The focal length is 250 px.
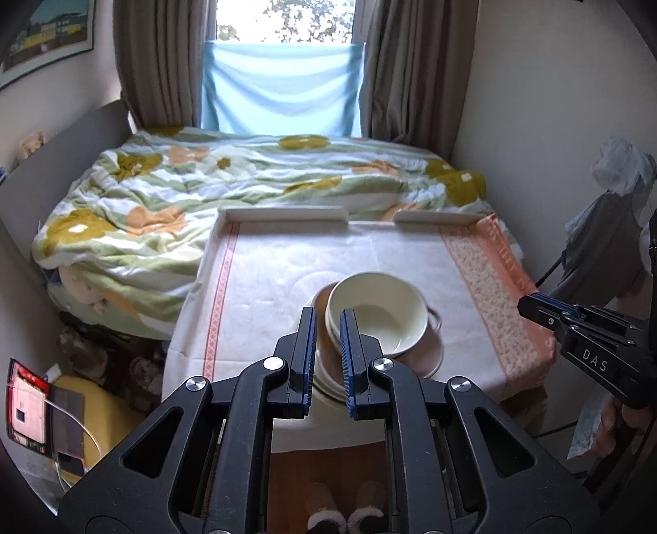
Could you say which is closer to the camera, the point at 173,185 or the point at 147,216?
the point at 147,216

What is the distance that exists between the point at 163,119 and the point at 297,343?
152.1cm

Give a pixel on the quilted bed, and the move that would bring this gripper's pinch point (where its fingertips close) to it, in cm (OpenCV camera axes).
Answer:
(184, 193), offset (-56.9, -26.9, 73.7)

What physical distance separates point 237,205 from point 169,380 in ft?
2.201

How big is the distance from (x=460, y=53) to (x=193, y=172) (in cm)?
149.0

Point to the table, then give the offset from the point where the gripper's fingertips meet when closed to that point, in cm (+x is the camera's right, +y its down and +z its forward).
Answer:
(266, 271), offset (-10.5, -0.2, 29.1)

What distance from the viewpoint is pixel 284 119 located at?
1.326 metres

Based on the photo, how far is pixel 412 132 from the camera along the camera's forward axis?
4.370ft

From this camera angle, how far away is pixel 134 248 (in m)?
0.573

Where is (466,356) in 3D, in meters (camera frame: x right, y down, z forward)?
(0.218, 0.165, 0.334)

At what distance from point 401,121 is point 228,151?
3.107ft

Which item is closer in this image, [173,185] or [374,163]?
[173,185]

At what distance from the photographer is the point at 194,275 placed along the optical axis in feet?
1.967

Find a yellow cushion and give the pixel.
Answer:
(102,406)

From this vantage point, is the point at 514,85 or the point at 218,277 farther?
the point at 514,85

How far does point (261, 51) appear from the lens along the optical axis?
1.016 m

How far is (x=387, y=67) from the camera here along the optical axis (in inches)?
42.16

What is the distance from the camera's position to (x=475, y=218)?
559 mm

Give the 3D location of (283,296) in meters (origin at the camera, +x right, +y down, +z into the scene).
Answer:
(-0.071, 0.069, 0.391)

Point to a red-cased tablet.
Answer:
(28, 410)

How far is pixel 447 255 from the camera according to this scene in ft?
1.614
